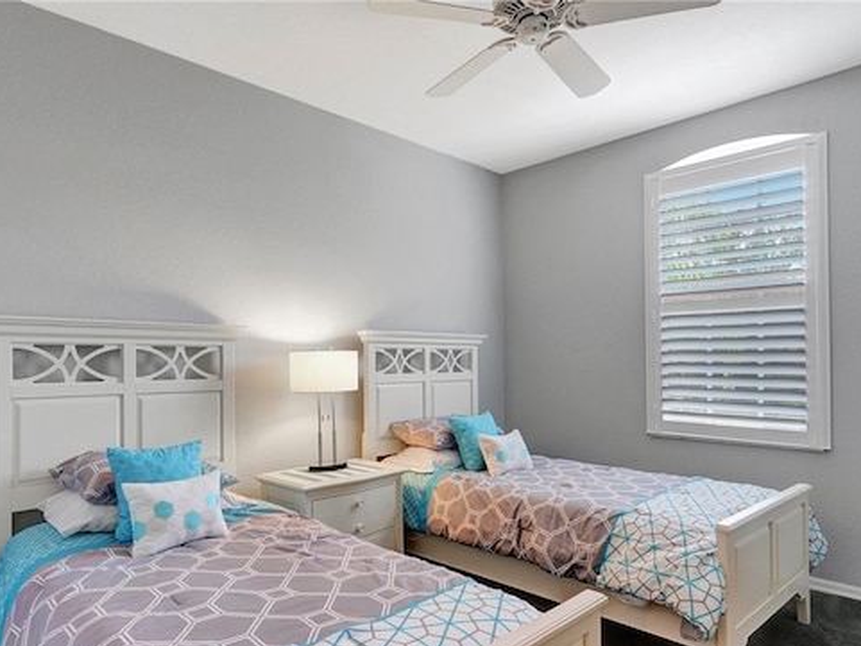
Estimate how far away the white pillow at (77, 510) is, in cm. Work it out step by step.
Edge pixels: (39, 505), (114, 529)
Physical size: about 29.1 cm
Size in pixels = sqrt((114 - 39)^2 + (529 - 505)^2) = 79 px
Focal length: about 560 px
Distance from the camera = focal length * physical size / size in pixels = 560 * 29.1 / 79 = 206.3 cm
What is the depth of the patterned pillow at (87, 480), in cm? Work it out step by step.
Edge pixels: (50, 474), (113, 474)
Physical size: about 23.9 cm
Size in pixels = 113 - 50 = 63 px
Distance from the camera = focal length * physical size / size in pixels = 560 * 23.9 / 63 = 212.4 cm
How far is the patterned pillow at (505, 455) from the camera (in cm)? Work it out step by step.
Edge pixels: (483, 458), (528, 448)
Physical size: about 26.4 cm
Size in pixels = sqrt((528 - 483)^2 + (458 - 448)^2) = 46 px
Distance from the camera = focal length * physical size / size in pixels = 560 * 26.4 / 46 = 321.4 cm
